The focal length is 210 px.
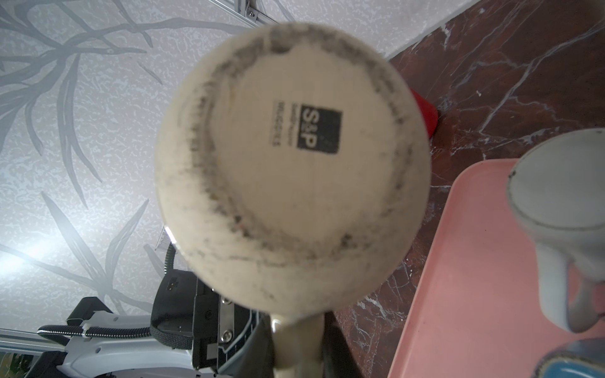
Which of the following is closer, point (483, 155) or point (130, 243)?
point (483, 155)

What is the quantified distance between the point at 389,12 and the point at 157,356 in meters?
0.695

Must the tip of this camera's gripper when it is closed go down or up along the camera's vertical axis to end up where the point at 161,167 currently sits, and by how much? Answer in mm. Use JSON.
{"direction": "up", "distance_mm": 56}

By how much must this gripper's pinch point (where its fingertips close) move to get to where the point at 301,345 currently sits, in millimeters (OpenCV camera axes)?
(3, -3, -25)

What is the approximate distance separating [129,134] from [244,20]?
1.491ft

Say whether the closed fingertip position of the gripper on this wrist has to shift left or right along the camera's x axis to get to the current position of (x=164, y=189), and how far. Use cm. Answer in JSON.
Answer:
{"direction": "left", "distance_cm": 3.3}

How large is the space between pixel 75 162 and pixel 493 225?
0.881 metres

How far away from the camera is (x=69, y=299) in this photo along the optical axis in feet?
2.027

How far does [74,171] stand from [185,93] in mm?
774

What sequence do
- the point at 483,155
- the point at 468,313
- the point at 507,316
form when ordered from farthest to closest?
1. the point at 483,155
2. the point at 468,313
3. the point at 507,316

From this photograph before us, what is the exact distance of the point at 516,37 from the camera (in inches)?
10.45

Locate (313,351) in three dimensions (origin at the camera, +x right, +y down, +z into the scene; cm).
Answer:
(0.6, 5.0, 7.1)

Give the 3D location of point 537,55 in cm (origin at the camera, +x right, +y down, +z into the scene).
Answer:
(27.1, -14.1, 23.8)

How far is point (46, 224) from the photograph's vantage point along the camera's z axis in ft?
1.897

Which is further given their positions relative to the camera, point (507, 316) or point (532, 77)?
point (532, 77)

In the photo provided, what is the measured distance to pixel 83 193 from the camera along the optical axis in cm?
59.0

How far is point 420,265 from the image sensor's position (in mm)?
288

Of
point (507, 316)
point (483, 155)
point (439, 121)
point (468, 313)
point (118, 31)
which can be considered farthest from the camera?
point (118, 31)

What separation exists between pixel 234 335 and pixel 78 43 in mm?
785

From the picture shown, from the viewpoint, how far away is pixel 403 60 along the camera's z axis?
475mm

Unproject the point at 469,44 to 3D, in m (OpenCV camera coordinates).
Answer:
(0.268, -0.209, 0.325)

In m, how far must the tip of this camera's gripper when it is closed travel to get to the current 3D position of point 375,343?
0.296

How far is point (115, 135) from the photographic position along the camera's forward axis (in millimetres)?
590

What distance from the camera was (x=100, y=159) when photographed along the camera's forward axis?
23.19 inches

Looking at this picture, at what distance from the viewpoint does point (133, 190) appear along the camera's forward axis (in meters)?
0.621

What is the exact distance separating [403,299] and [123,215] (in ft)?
2.406

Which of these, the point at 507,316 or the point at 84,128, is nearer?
the point at 507,316
